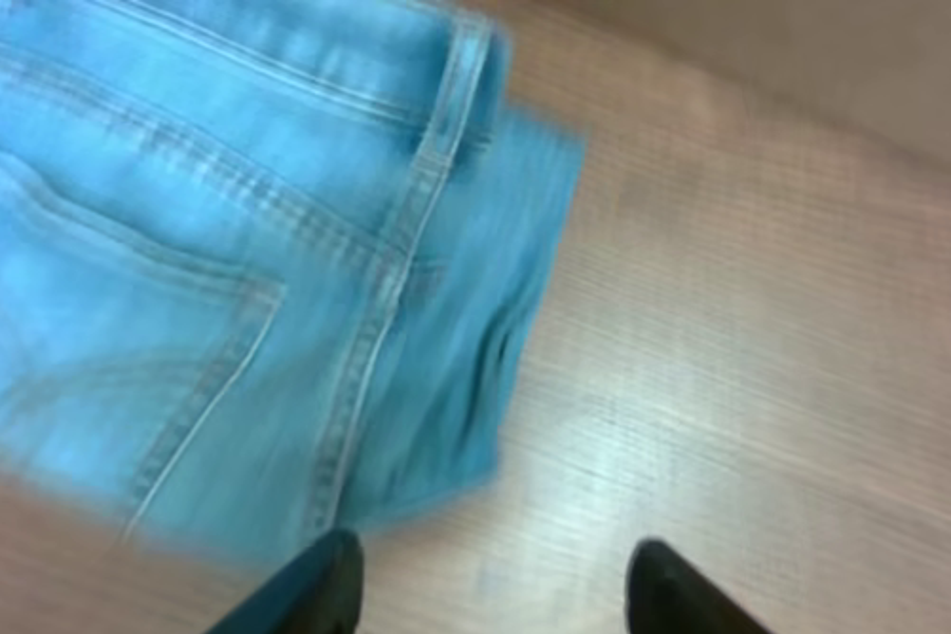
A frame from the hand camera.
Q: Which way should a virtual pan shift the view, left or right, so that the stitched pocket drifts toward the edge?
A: Right
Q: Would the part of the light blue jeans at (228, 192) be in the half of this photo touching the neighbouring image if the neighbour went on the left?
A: Yes
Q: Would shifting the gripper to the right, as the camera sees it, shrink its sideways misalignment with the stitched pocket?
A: No
